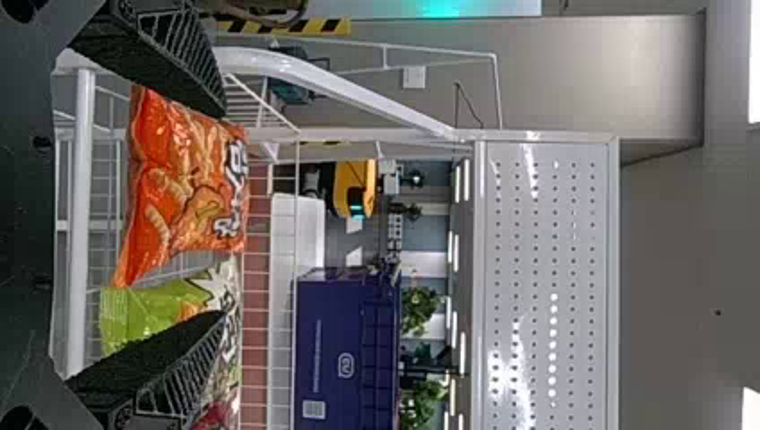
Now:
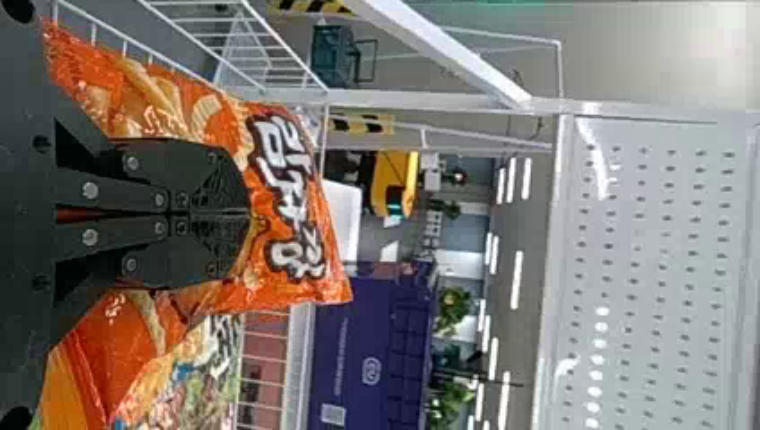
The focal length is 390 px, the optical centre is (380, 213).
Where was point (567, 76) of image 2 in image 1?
[503, 89]
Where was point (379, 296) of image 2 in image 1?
[347, 297]
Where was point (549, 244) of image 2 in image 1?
[474, 238]
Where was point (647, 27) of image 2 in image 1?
[569, 41]
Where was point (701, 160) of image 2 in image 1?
[574, 169]
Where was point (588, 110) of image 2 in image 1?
[496, 136]
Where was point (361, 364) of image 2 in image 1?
[336, 360]
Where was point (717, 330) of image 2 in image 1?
[594, 290]
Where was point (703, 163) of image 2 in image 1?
[575, 172]
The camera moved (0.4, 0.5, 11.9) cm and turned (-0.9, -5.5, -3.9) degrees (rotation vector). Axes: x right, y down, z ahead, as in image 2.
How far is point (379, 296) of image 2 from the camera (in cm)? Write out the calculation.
In image 1: (347, 297)
Lens distortion: small
Without the rotation = (347, 297) rotated by (0.9, 5.5, 3.9) degrees = (379, 289)
Shift in y = 289 - 296 = -7 px, too small to triangulate
Depth: about 104.9 cm
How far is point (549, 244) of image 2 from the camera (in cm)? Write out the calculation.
In image 1: (474, 238)
Lens distortion: small
Without the rotation = (474, 238) rotated by (0.9, 5.5, 3.9) degrees = (513, 240)
Shift in x = 513 - 549 = -36 px
Pixels from centre = 513 - 380 = 133 px
Depth = (focal length * move right - pixels from centre * move ahead) / shift = (390 * 0.4 - 133 * 11.9) / (-36) = (156 - 1582.7) / (-36) = -1426.7 / (-36) = 39.6 cm
